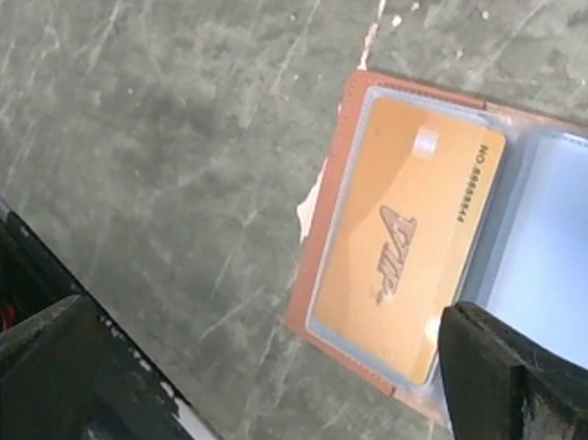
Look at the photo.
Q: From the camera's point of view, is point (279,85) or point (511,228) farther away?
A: point (279,85)
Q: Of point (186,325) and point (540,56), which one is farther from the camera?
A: point (186,325)
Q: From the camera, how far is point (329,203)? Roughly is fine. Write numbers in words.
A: twenty-seven centimetres
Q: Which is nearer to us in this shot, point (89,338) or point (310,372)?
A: point (89,338)
